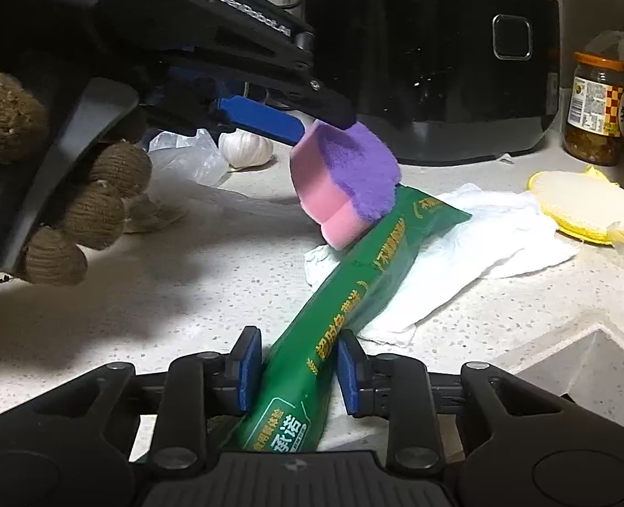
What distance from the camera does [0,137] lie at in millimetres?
100

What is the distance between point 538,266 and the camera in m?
0.215

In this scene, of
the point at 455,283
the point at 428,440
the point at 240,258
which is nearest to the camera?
the point at 428,440

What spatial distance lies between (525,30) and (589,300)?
0.812 ft

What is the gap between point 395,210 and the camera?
0.205 meters

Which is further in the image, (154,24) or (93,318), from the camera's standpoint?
(93,318)

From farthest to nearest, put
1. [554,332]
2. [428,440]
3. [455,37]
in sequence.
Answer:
[455,37], [554,332], [428,440]

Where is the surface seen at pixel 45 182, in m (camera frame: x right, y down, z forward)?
(-0.099, -0.026, 0.128)

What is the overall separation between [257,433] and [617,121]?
1.432ft

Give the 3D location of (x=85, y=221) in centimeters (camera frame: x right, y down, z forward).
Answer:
(-8.7, -1.2, 14.2)

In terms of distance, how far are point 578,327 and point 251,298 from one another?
16.8 centimetres

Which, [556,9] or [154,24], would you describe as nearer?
[154,24]

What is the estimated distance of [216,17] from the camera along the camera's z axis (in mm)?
126

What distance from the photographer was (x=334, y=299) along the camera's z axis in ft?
0.460

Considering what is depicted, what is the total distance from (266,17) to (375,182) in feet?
0.343

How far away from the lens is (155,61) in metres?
0.150

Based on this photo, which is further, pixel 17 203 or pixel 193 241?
pixel 193 241

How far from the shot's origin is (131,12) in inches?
4.63

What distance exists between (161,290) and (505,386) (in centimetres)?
19.3

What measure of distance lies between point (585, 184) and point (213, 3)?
0.300m

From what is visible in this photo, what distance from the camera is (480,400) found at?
0.249 feet

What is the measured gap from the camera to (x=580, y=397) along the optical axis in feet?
0.588

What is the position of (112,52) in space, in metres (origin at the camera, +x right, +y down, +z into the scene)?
(-0.079, -0.080, 0.136)
